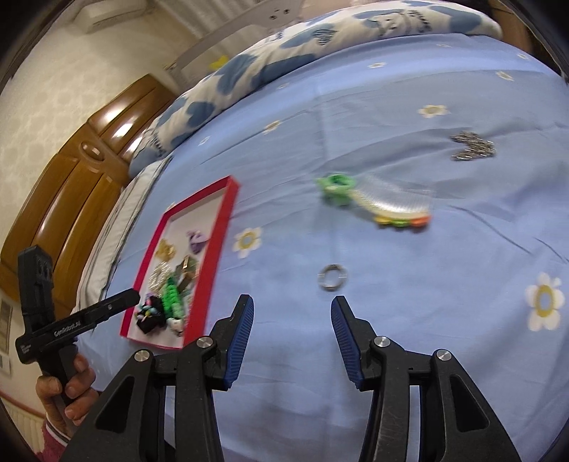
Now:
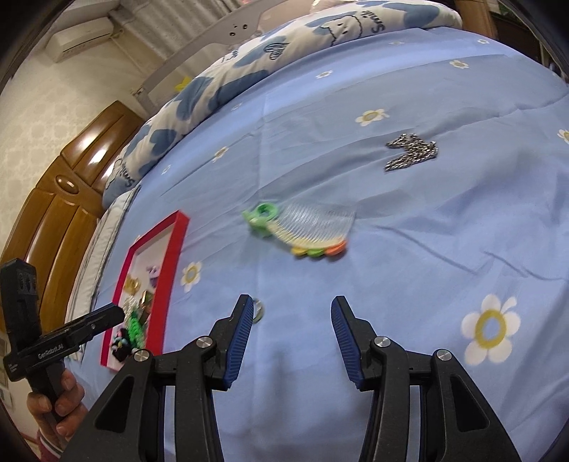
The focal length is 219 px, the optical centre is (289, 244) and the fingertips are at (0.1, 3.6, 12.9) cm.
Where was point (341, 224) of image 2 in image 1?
[422, 200]
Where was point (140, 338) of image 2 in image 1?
[178, 307]
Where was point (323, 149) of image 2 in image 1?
[391, 133]
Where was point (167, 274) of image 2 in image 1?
[216, 239]
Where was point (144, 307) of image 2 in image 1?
[185, 273]
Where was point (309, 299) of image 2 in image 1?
[396, 267]
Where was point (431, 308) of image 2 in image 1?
[502, 280]
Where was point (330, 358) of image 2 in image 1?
[419, 324]
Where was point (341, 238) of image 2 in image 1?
[425, 212]
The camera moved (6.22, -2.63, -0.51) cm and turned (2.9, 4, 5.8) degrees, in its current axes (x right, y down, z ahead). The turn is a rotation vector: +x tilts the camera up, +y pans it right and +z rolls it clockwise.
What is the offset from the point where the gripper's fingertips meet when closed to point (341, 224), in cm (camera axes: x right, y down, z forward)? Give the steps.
Match in image 1: (422, 200)
Lens distortion: too large to triangulate
Estimated depth ≈ 20.0 cm
Right of the camera = (x - centre x) × depth / focal length = (341 - 289) × 20.0 / 219 = 4.7 cm
Down from the camera = (y - centre y) × depth / focal length = (224 - 244) × 20.0 / 219 = -1.8 cm
From the fingertips = (right, down, depth) - fingertips = (4.7, -1.8, 20.0) - (0.1, 3.6, 12.9) = (4.6, -5.4, 7.1) cm
Would closing now pinch that exact spot? no
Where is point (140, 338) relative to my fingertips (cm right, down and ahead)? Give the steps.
Match in image 1: (178, 307)
Lens distortion: too large to triangulate
Estimated depth ≈ 23.9 cm
Right of the camera ≈ -21.3 cm
Down from the camera ≈ 13.5 cm
From the fingertips = (right, down, depth) - fingertips = (-21.3, 13.5, 23.9) - (0.1, 3.6, 12.9) = (-21.4, 9.9, 11.0) cm
Would closing now pinch that exact spot? no
